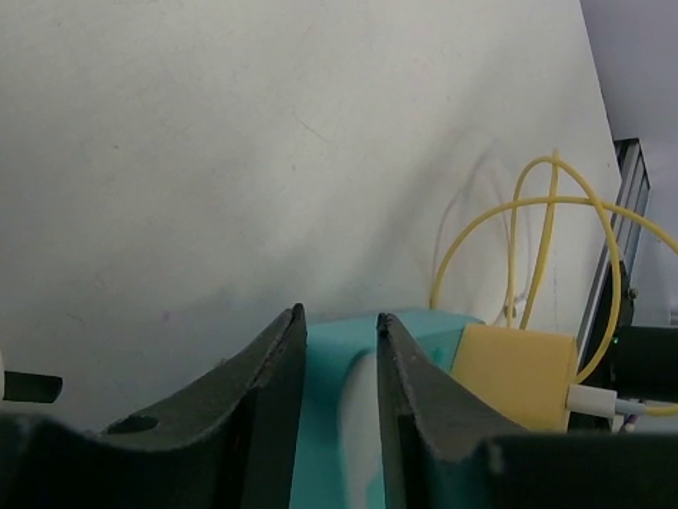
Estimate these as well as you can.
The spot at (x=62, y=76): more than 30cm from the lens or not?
Nope.
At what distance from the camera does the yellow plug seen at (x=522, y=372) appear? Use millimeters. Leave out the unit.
195
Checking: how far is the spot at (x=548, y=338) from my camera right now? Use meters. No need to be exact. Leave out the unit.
0.20
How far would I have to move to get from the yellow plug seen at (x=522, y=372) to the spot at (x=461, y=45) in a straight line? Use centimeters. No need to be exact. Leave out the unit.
20
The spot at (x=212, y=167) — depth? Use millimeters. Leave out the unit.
178
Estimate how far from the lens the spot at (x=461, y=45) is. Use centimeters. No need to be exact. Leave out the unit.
31
